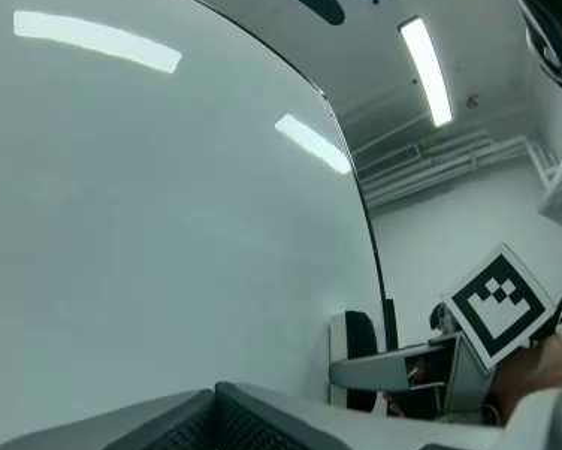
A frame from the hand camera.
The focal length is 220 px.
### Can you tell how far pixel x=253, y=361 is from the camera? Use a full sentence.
Pixel x=253, y=361 lies at roughly 14 centimetres from the camera.

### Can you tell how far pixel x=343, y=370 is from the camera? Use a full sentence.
Pixel x=343, y=370 lies at roughly 18 centimetres from the camera.

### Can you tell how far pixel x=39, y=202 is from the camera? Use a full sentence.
Pixel x=39, y=202 lies at roughly 8 centimetres from the camera.

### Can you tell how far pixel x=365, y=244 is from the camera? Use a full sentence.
Pixel x=365, y=244 lies at roughly 41 centimetres from the camera.

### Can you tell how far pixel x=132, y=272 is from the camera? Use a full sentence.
Pixel x=132, y=272 lies at roughly 10 centimetres from the camera.

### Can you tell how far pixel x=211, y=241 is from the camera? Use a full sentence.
Pixel x=211, y=241 lies at roughly 15 centimetres from the camera.

